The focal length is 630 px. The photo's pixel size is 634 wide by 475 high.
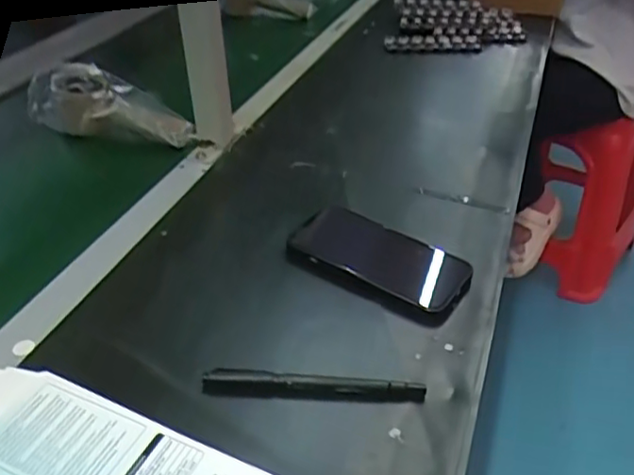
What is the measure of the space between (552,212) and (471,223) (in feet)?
3.366

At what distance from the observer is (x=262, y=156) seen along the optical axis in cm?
68.5

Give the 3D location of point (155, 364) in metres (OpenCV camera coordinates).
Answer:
(-0.114, 0.090, 0.445)

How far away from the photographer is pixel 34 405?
13.30 inches

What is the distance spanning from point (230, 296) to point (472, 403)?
8.02 inches

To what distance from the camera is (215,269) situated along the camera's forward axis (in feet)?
1.788

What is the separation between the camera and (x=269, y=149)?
695 millimetres

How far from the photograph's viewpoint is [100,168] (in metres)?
0.729

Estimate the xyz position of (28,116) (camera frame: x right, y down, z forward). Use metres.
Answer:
(-0.339, -0.142, 0.740)

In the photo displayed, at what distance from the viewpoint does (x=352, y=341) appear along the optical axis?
0.464 meters

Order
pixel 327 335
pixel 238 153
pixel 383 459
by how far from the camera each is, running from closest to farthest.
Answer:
pixel 383 459 → pixel 327 335 → pixel 238 153

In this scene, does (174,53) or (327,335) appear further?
(174,53)

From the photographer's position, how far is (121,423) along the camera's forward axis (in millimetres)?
331

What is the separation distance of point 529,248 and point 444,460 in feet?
3.948

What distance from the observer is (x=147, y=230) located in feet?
1.868

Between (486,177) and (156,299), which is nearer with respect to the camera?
(156,299)

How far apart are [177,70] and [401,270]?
0.316 meters

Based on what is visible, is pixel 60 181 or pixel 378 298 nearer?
pixel 378 298

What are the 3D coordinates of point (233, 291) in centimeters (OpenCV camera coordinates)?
(-6.8, 4.4, 51.4)

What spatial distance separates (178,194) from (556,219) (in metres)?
1.163

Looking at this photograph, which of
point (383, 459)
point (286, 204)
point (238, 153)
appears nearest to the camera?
point (383, 459)

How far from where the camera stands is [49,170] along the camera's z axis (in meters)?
0.727

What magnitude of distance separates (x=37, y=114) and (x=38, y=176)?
0.235 feet
